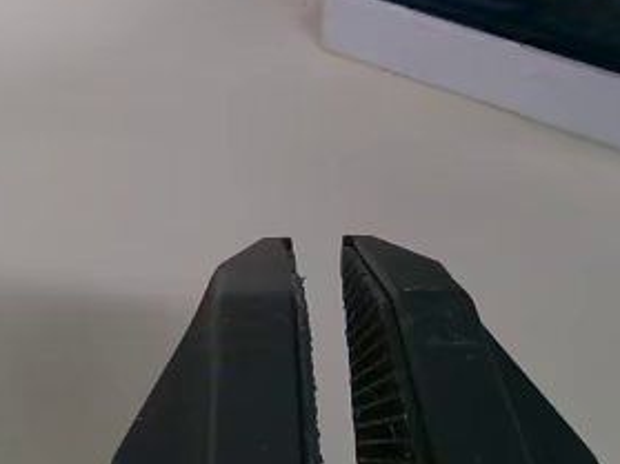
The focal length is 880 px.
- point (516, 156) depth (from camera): 0.199m
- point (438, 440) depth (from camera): 0.066m
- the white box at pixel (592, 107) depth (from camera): 0.196m
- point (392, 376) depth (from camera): 0.073m
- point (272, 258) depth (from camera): 0.091m
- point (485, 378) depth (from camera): 0.071m
